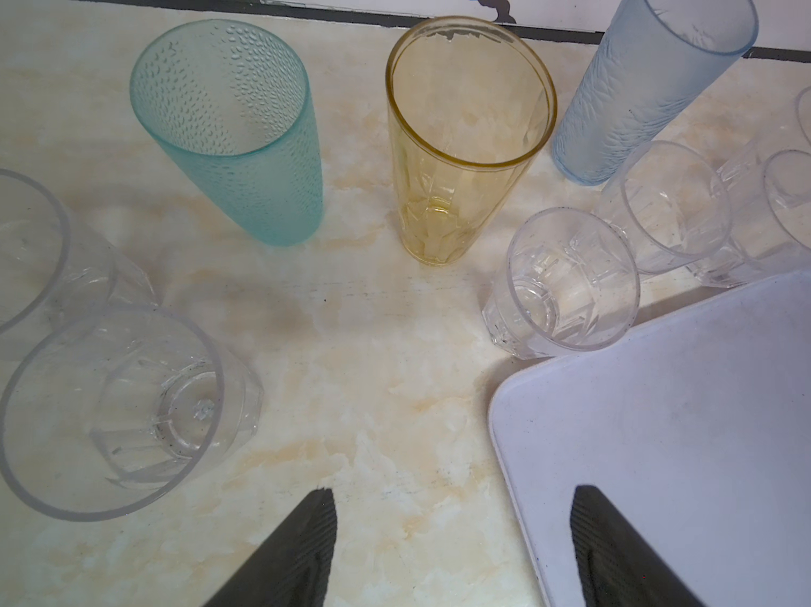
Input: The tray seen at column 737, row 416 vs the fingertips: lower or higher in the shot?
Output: In the shot, the tray seen at column 737, row 416 appears higher than the fingertips.
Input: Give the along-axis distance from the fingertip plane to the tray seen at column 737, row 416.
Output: Close to 16.5 cm.
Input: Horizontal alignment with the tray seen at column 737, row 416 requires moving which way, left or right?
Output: That's right.
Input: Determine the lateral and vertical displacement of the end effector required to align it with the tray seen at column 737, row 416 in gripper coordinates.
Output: Move 24.2 cm right and 12.5 cm down.
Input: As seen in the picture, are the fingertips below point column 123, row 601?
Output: No.
